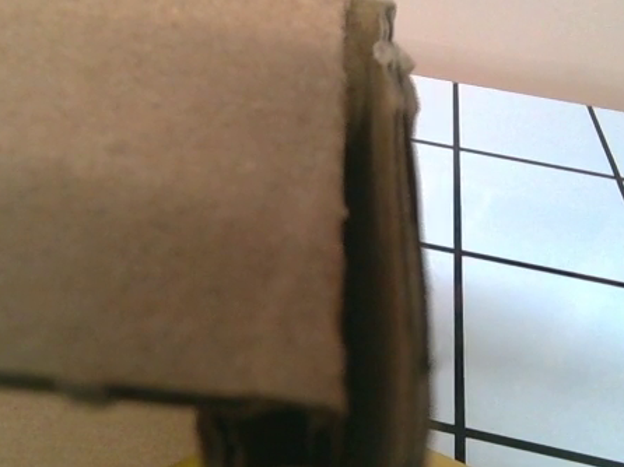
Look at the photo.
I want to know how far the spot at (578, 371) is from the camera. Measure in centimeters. roughly 22.6 centimetres
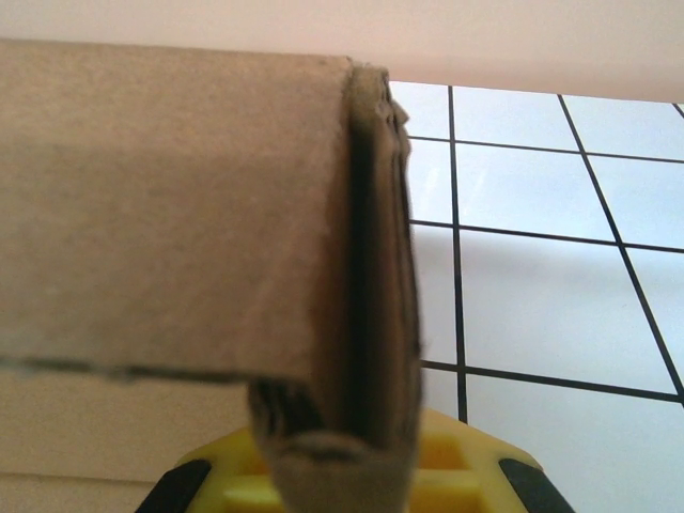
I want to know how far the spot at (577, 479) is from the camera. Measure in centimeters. roughly 16.7 centimetres
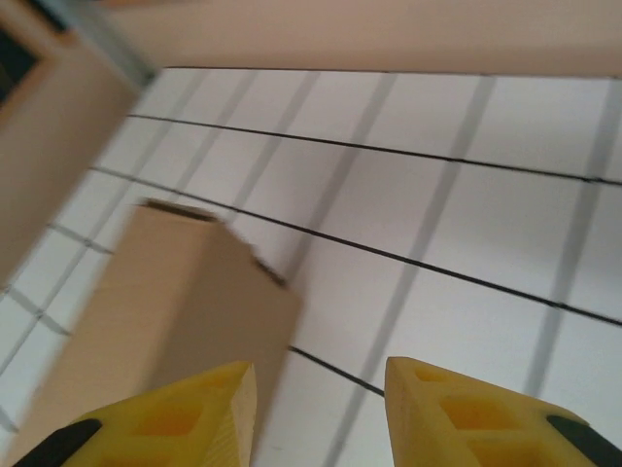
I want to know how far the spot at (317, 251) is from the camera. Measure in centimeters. roughly 34.5 centimetres
